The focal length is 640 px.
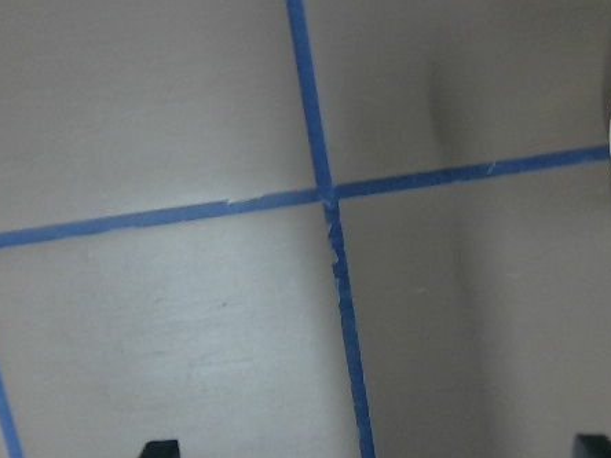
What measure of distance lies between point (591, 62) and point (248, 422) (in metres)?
0.323

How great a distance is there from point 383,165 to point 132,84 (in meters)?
0.161

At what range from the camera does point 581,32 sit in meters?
0.381

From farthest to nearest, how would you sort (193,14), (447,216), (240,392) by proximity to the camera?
(240,392), (447,216), (193,14)

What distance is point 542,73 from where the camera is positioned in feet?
1.268

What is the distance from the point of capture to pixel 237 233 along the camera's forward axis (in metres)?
0.410

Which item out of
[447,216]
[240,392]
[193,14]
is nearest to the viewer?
[193,14]

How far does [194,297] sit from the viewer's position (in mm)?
420

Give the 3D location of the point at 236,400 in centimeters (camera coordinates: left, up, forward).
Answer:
(4.7, -11.7, 43.7)

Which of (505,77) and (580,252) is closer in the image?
(505,77)

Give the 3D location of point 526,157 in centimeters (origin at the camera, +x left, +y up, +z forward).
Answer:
(-13.9, 4.5, 39.8)

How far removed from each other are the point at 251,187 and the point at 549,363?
0.765 ft

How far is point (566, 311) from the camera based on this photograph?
421mm

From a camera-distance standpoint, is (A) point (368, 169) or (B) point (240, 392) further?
(B) point (240, 392)

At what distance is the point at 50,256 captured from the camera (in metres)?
0.414

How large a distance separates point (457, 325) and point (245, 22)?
9.30 inches

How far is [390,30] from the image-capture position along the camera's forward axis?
0.382 meters

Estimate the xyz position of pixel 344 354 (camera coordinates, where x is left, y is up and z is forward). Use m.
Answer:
(-0.026, -0.084, 0.429)

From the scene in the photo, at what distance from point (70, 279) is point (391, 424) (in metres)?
0.235

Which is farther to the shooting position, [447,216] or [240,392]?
[240,392]

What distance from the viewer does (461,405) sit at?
0.437 m

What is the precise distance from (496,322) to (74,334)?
279 millimetres

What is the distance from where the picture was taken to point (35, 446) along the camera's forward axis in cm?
44.5
